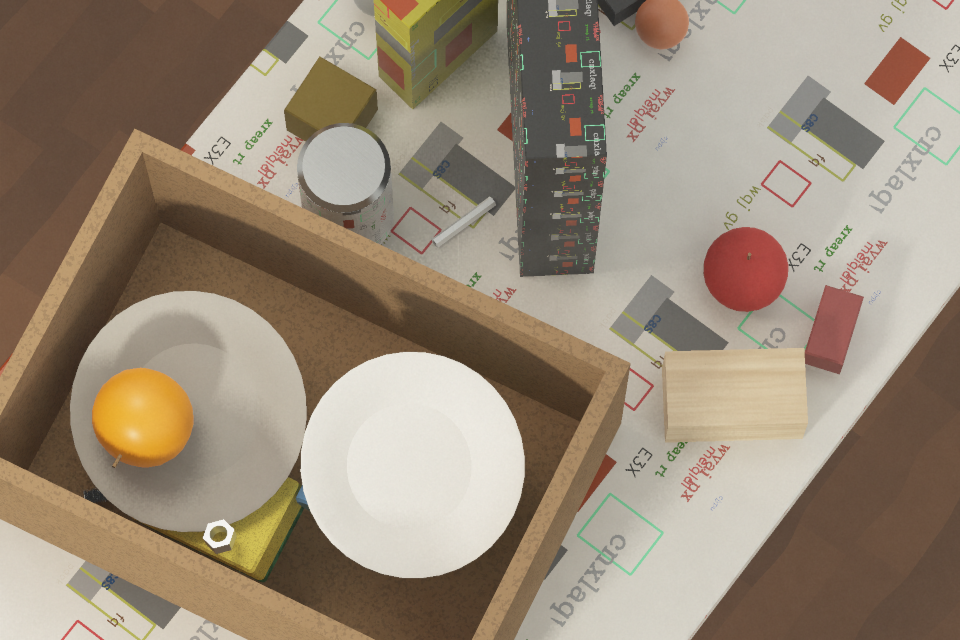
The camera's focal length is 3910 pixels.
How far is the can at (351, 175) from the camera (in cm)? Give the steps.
Actual span ≈ 7.2 cm
Endpoints: (300, 151), (392, 195)
Span in the image = sqrt((392 - 300)^2 + (195 - 151)^2) = 102 px
Distance from the camera = focal length * actual span / span in the image = 3910 * 7.2 / 102 = 276.0 cm
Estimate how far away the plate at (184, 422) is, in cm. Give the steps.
Actual span ≈ 16.5 cm
Endpoints: (150, 524), (226, 298)
Span in the image = sqrt((226 - 150)^2 + (524 - 298)^2) = 238 px
Distance from the camera = focal length * actual span / span in the image = 3910 * 16.5 / 238 = 271.1 cm
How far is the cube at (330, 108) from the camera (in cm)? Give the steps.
Actual span ≈ 5.1 cm
Endpoints: (297, 89), (356, 124)
Span in the image = sqrt((356 - 297)^2 + (124 - 89)^2) = 69 px
Distance from the camera = focal length * actual span / span in the image = 3910 * 5.1 / 69 = 289.0 cm
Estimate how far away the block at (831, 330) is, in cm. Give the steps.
Actual span ≈ 5.8 cm
Endpoints: (820, 368), (844, 291)
Span in the image = sqrt((844 - 820)^2 + (368 - 291)^2) = 81 px
Distance from the camera = focal length * actual span / span in the image = 3910 * 5.8 / 81 = 280.0 cm
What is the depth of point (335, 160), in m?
2.749
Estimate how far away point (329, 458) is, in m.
2.667
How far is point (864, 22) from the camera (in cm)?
290.7
